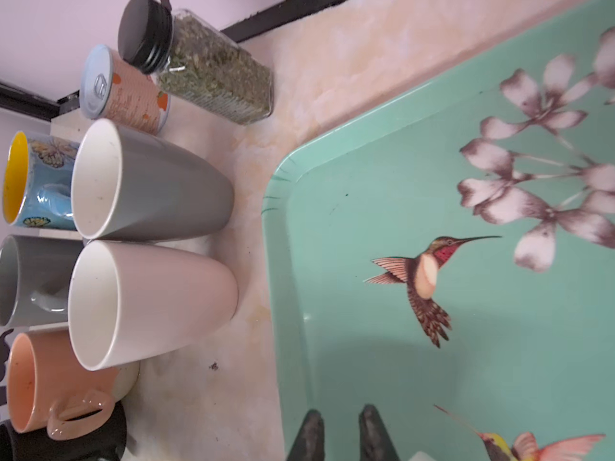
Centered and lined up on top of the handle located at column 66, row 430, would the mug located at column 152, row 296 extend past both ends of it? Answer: yes
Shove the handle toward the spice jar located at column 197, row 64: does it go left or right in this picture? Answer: right
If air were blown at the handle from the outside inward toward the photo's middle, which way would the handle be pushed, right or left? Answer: right
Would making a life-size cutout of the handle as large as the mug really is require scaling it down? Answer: no
